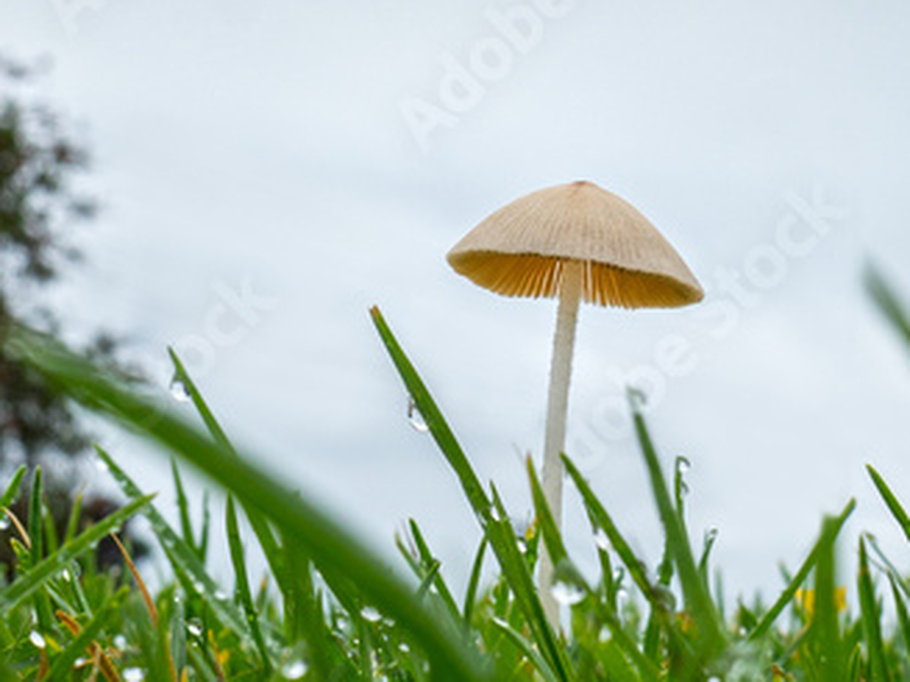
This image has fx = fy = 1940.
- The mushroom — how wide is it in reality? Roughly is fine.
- approx. 3 cm
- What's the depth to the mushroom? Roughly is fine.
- approx. 22 cm
